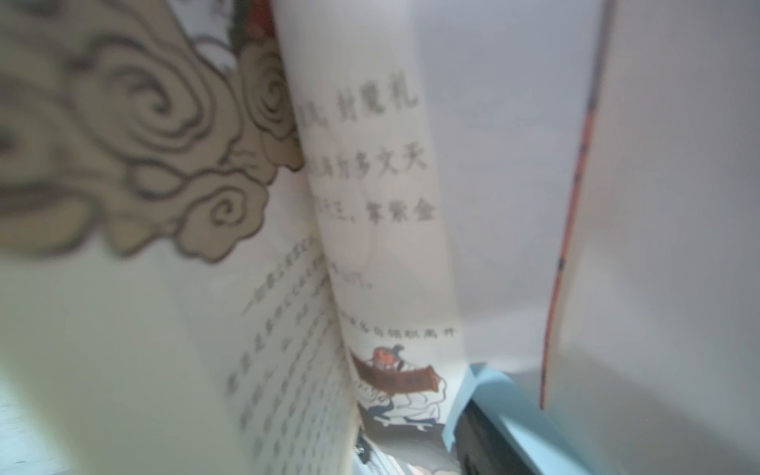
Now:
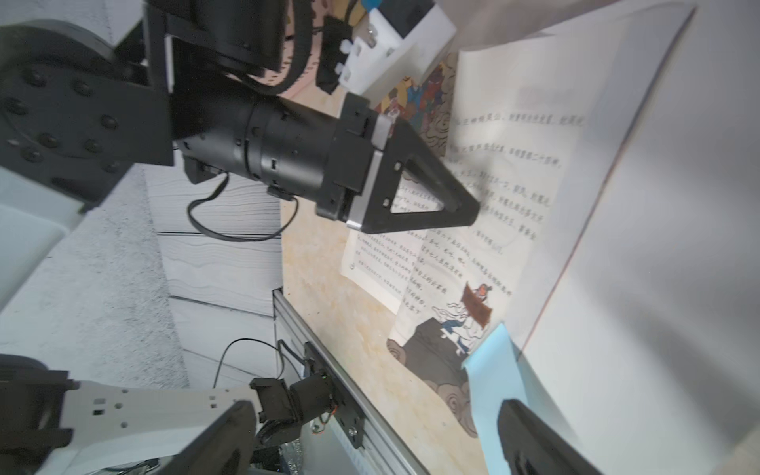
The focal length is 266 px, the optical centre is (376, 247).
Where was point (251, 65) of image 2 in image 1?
moved
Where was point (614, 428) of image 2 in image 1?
out of view
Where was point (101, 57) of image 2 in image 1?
out of view
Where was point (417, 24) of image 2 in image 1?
out of view
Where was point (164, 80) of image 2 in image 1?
out of view
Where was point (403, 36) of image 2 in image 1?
out of view
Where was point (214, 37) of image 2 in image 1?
out of view
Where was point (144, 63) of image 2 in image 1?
out of view
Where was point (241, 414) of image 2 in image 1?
on the gripper
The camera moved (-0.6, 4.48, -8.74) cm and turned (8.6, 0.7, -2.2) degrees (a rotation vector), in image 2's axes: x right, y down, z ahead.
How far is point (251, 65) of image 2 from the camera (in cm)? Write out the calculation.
Match in image 1: it moved, so can't triangulate
Estimated depth ≈ 14.8 cm
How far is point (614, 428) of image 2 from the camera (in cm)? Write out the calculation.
Match in image 1: out of view, so can't triangulate
Estimated depth ≈ 15.4 cm
